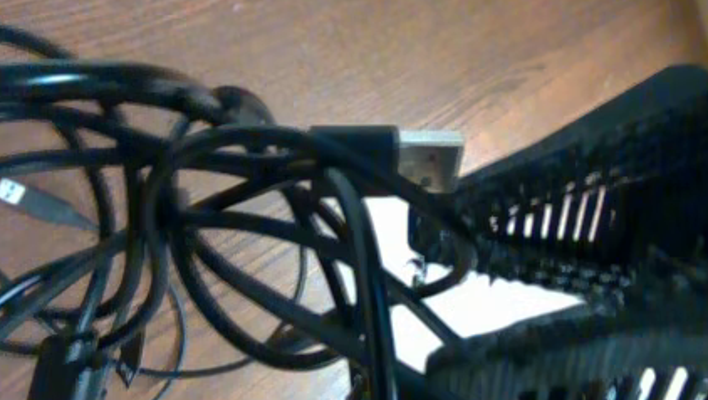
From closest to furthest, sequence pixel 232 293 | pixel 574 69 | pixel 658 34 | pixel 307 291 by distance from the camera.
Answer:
pixel 232 293, pixel 307 291, pixel 574 69, pixel 658 34

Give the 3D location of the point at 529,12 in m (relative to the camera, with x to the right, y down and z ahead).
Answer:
(0.186, -0.198, 0.564)

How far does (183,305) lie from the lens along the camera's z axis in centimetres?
37.3

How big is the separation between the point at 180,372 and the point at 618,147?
0.33m

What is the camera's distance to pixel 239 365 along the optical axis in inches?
15.36

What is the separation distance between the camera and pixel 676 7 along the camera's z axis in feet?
2.36

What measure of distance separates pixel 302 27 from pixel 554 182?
13.40 inches

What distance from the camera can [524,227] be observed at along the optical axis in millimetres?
132

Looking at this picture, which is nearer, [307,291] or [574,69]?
[307,291]

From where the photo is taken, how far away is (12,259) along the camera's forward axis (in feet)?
1.08

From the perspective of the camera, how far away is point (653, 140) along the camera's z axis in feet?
0.39

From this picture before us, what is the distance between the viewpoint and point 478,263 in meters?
0.13

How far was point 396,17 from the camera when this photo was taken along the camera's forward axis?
18.66 inches

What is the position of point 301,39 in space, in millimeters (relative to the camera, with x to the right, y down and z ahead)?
(-39, -123, 427)

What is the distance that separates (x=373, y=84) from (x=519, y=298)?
26.1cm

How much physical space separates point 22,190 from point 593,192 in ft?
1.05

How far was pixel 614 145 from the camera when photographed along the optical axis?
4.74 inches

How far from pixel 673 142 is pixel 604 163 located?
16 mm

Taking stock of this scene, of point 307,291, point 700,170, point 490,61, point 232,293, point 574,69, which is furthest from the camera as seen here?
point 574,69

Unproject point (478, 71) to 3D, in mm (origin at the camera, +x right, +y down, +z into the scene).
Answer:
(122, -124, 523)

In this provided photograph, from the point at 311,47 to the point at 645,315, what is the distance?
1.265ft

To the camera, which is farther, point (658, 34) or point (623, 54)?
point (658, 34)
